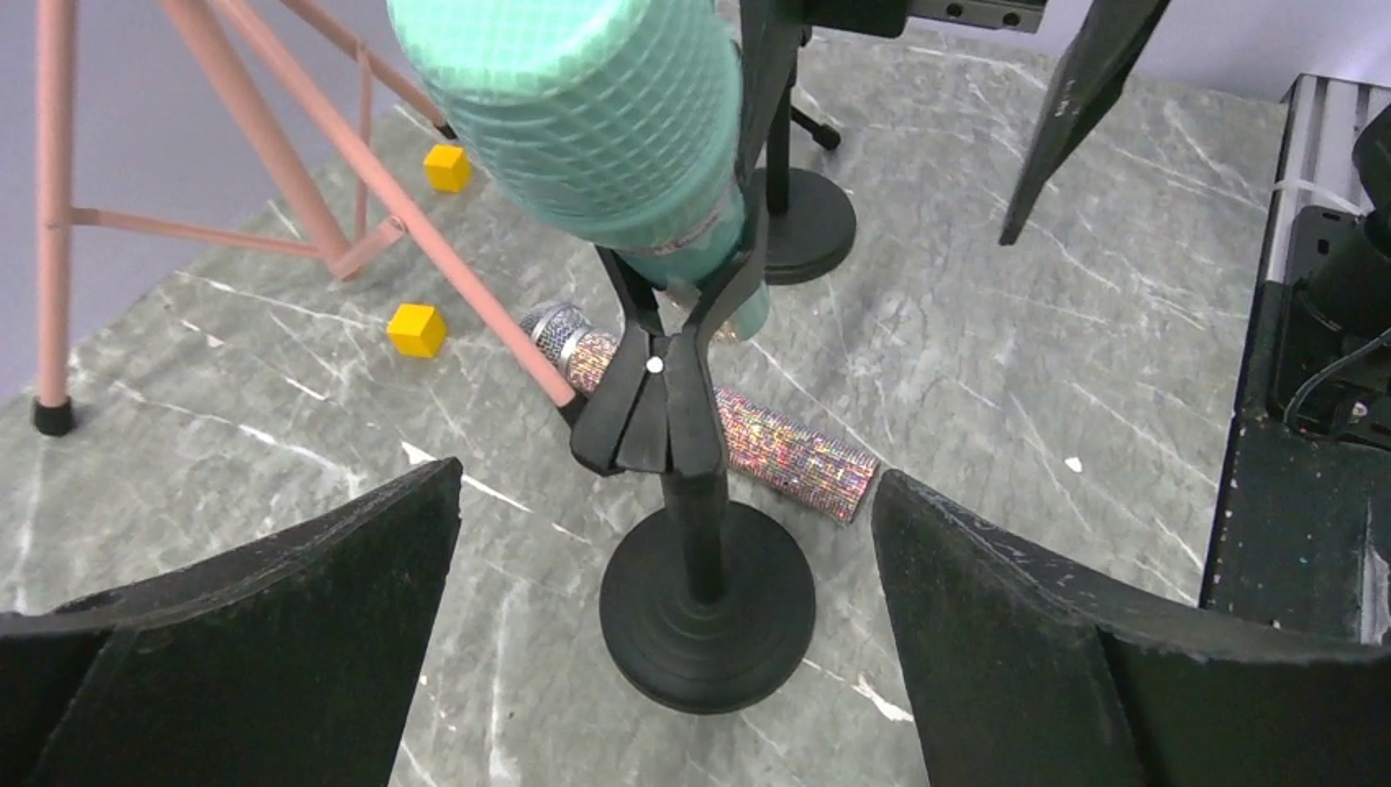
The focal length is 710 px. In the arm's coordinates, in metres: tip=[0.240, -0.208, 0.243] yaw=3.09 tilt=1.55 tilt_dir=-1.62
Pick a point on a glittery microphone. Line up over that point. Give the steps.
Glittery microphone: pixel (799, 459)
Going straight down, the gripper lands at: (719, 736)
Error right in the image ≈ 0.046 m
Error up in the image ≈ 0.127 m
Image right, in the arm's axes = (cos(yaw), sin(yaw)) = (cos(3.09), sin(3.09)) = (-0.999, 0.052)
Image up, in the arm's axes = (-sin(yaw), cos(yaw)) = (-0.052, -0.999)
Move = error right × image right + error up × image up = 0.046 × (-0.999, 0.052) + 0.127 × (-0.052, -0.999) = (-0.053, -0.124) m
Goal = tip + move = (0.240, -0.208) + (-0.053, -0.124) = (0.187, -0.332) m
Length of the move = √((-0.053)² + (-0.124)²) = 0.135 m
Already lined up (within 0.02 m)? 0.135 ≥ 0.02, so no
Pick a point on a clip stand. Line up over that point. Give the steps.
Clip stand: pixel (707, 591)
Going straight down, the gripper lands at: (719, 736)
Error right in the image ≈ -0.003 m
Error up in the image ≈ 0.056 m
Image right, in the arm's axes = (cos(yaw), sin(yaw)) = (cos(3.09), sin(3.09)) = (-0.999, 0.052)
Image up, in the arm's axes = (-sin(yaw), cos(yaw)) = (-0.052, -0.999)
Move = error right × image right + error up × image up = -0.003 × (-0.999, 0.052) + 0.056 × (-0.052, -0.999) = (0.000, -0.056) m
Goal = tip + move = (0.240, -0.208) + (0.000, -0.056) = (0.240, -0.264) m
Length of the move = √(0.000² + (-0.056)²) = 0.056 m
Already lined up (within 0.02 m)? 0.056 ≥ 0.02, so no
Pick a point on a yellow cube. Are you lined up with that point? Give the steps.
Yellow cube: pixel (417, 328)
Going straight down, the gripper lands at: (719, 736)
Error right in the image ≈ -0.191 m
Error up in the image ≈ 0.237 m
Image right, in the arm's axes = (cos(yaw), sin(yaw)) = (cos(3.09), sin(3.09)) = (-0.999, 0.052)
Image up, in the arm's axes = (-sin(yaw), cos(yaw)) = (-0.052, -0.999)
Move = error right × image right + error up × image up = -0.191 × (-0.999, 0.052) + 0.237 × (-0.052, -0.999) = (0.178, -0.247) m
Goal = tip + move = (0.240, -0.208) + (0.178, -0.247) = (0.418, -0.455) m
Length of the move = √(0.178² + (-0.247)²) = 0.304 m
Lined up (within 0.02 m)? 0.304 ≥ 0.02, so no
